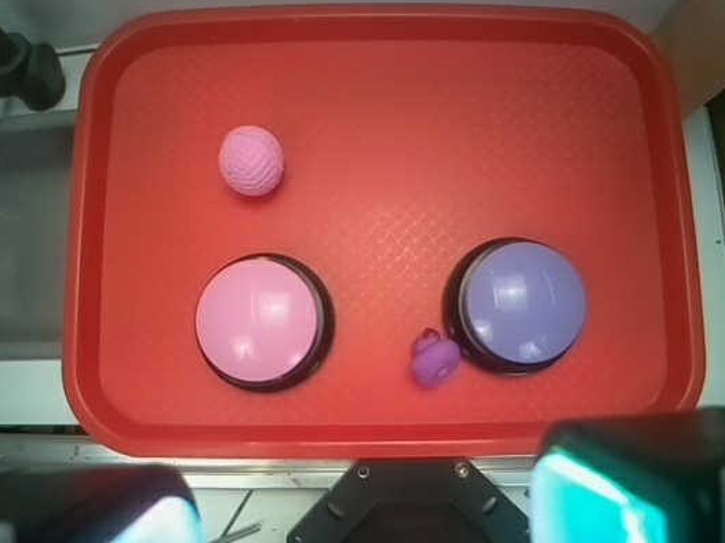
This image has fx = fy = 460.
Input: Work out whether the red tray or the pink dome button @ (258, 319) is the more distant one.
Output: red tray
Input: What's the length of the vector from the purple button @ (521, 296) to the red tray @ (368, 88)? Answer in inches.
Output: 7.1
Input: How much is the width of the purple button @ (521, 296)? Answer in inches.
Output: 3.0
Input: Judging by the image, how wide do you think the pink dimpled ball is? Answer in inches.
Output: 1.5
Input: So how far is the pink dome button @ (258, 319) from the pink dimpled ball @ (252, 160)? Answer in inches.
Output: 3.8
